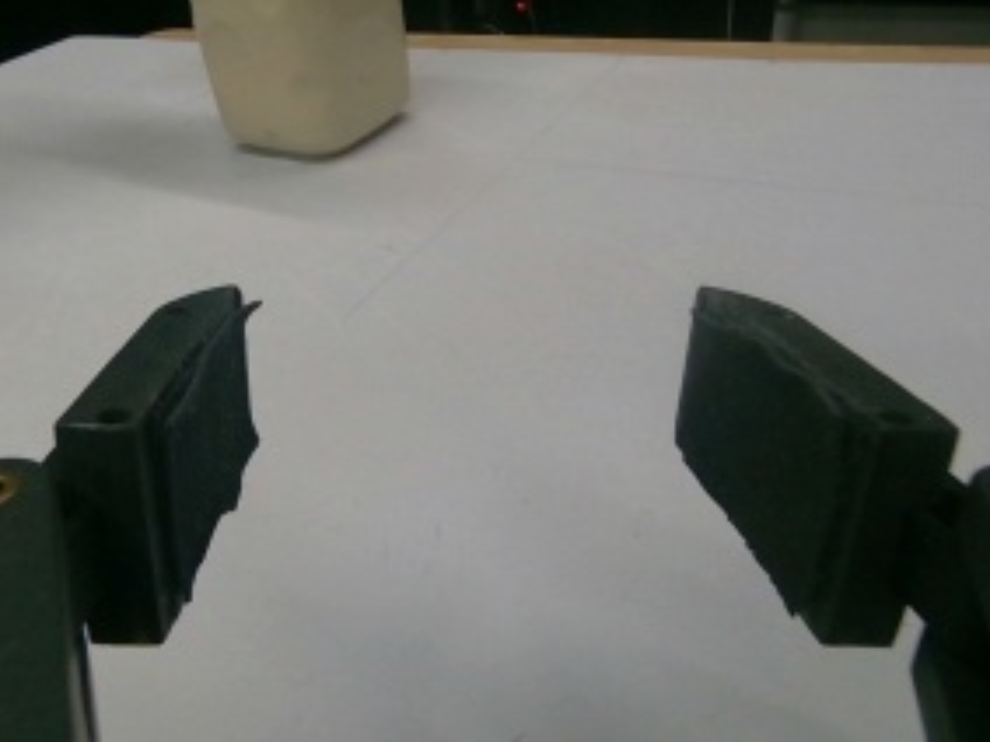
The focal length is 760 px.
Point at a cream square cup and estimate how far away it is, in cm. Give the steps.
Location: (299, 22)
Endpoints: (199, 41), (400, 13)
Apparent size = √((400 - 199)² + (41 - 13)²) = 203 px
Physical size ≈ 9.5 cm
Distance = focal length · physical size / apparent size = 760 · 9.5 / 203 = 35.6 cm
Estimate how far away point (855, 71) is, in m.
0.369
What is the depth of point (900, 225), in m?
0.251
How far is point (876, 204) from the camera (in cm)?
26.4
